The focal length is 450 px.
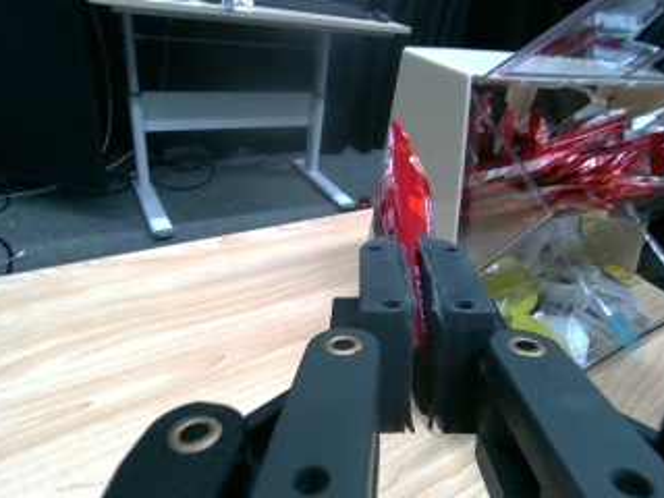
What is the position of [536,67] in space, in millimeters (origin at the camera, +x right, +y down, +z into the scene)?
(120, -106, 254)

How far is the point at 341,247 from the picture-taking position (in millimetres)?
542

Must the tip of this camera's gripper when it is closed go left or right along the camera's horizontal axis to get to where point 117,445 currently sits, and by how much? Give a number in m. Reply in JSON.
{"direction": "left", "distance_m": 0.161}

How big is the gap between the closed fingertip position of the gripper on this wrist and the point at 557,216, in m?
0.153

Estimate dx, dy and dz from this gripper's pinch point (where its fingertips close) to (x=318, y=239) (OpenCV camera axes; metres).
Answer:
(-0.033, -0.018, 0.438)

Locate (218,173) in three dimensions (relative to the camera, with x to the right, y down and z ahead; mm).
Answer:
(-504, -341, 2060)

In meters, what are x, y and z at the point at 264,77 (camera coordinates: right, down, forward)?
(-0.299, -0.771, 2.041)

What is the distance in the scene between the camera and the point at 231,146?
7.384ft

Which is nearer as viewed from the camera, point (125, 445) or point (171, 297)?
point (125, 445)

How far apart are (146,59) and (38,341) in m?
1.677

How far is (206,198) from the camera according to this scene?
1.858m

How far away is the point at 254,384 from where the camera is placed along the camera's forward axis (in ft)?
1.185

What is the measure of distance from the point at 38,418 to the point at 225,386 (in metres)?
0.123

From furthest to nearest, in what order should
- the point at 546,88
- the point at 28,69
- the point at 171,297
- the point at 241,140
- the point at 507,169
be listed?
1. the point at 241,140
2. the point at 28,69
3. the point at 171,297
4. the point at 546,88
5. the point at 507,169

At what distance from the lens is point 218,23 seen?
1804mm

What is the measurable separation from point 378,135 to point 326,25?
3.617ft

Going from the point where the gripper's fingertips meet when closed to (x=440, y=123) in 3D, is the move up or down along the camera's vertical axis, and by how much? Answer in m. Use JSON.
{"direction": "up", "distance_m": 0.084}

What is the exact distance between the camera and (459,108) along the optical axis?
0.257 metres

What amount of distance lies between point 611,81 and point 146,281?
43.4 cm

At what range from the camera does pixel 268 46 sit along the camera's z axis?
196.6 cm

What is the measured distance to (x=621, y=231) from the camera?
423 mm

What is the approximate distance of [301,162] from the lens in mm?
2187

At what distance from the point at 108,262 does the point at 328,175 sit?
5.935 feet

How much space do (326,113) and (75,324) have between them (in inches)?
82.07

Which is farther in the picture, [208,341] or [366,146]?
[366,146]

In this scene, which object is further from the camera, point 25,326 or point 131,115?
point 131,115

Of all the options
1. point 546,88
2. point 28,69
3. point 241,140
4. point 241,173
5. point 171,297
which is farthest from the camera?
point 241,140
